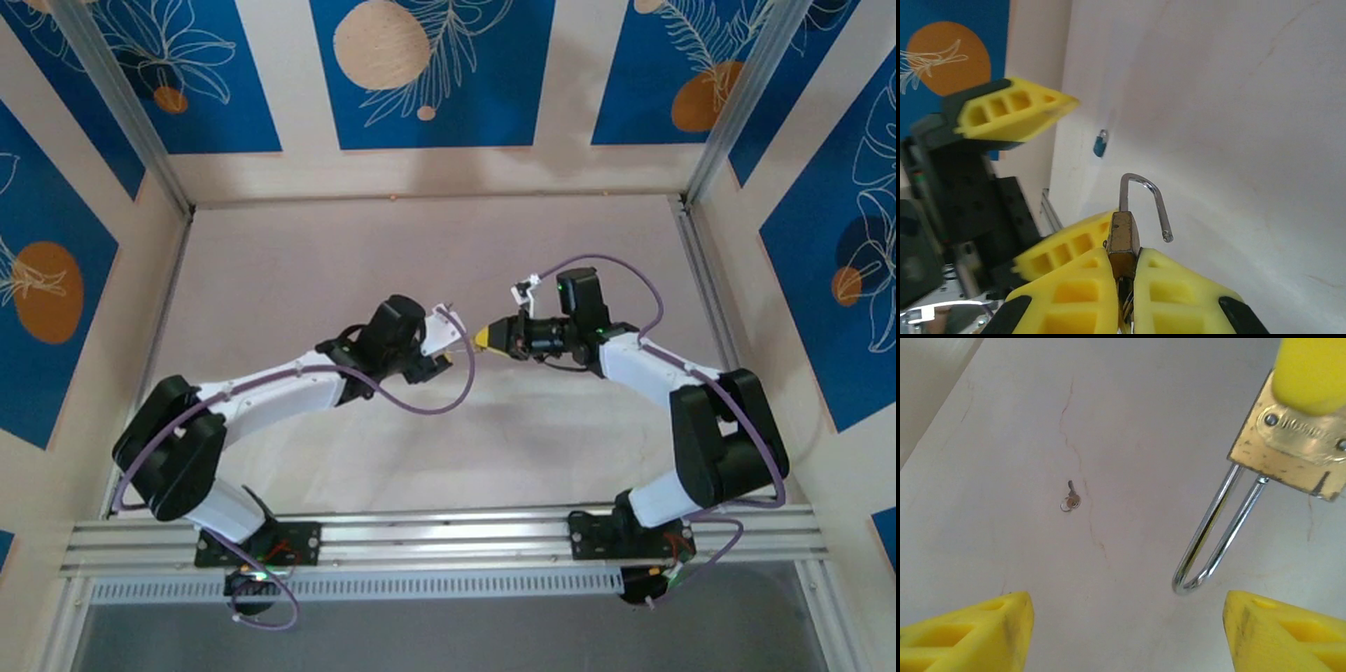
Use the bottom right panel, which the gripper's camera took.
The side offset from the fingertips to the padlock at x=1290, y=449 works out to 4 cm right.
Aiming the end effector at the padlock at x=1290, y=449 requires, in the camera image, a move up.
